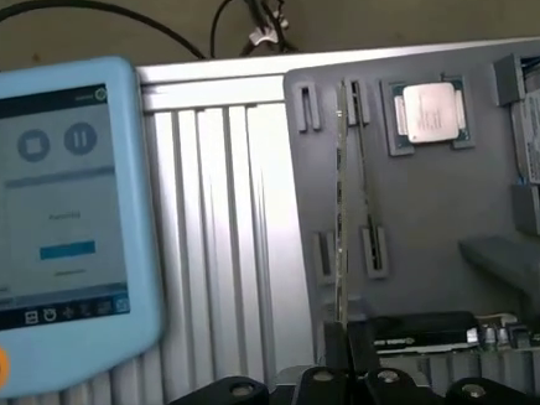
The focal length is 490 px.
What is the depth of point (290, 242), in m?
0.38
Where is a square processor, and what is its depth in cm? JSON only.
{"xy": [429, 114], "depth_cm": 35.7}
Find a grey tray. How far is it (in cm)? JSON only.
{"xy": [431, 211], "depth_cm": 36.9}
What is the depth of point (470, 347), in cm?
28.9
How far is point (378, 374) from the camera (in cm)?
10.9
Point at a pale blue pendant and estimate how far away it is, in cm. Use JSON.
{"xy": [25, 224], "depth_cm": 34.5}
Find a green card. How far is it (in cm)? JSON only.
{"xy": [457, 332], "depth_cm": 29.1}
